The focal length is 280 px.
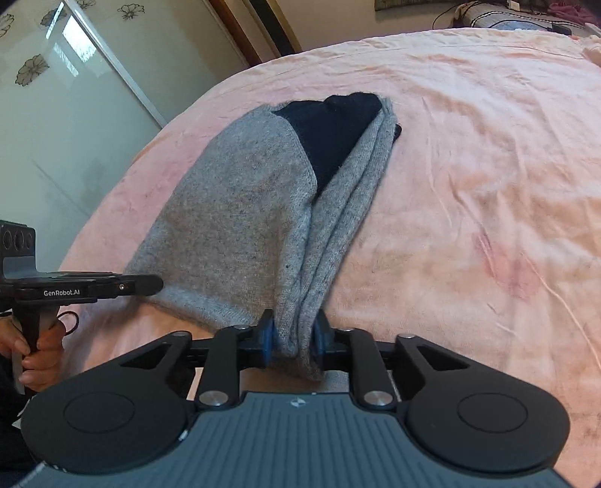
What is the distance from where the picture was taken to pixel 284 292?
0.14 metres

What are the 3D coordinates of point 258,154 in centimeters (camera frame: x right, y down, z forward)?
(-3.4, -8.5, 23.0)

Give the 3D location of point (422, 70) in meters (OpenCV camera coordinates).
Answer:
(0.175, -0.256, 0.304)

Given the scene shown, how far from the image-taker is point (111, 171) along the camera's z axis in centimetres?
78.9

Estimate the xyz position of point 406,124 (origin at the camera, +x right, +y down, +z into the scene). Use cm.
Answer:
(10.9, -12.8, 24.4)

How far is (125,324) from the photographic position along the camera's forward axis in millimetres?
246

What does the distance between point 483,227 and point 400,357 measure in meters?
0.12

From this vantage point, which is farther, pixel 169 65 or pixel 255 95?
pixel 169 65

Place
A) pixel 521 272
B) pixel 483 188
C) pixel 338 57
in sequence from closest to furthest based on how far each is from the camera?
1. pixel 521 272
2. pixel 483 188
3. pixel 338 57

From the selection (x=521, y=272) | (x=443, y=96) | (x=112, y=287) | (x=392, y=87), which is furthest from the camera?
(x=392, y=87)

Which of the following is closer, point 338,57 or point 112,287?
point 112,287

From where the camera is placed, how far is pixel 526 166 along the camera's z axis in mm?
152

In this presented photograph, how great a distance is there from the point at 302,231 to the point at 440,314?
0.293ft

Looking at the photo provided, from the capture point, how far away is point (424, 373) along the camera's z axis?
2.46 inches

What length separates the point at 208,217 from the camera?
208 millimetres

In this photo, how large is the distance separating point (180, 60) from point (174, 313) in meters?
1.30

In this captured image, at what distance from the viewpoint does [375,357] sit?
77 mm

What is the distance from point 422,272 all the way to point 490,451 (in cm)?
12.7

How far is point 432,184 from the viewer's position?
7.35 inches

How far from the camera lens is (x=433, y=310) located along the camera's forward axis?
13.7 centimetres

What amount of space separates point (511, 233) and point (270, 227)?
0.15 m

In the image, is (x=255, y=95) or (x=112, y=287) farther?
(x=255, y=95)

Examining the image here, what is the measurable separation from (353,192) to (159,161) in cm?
47.0
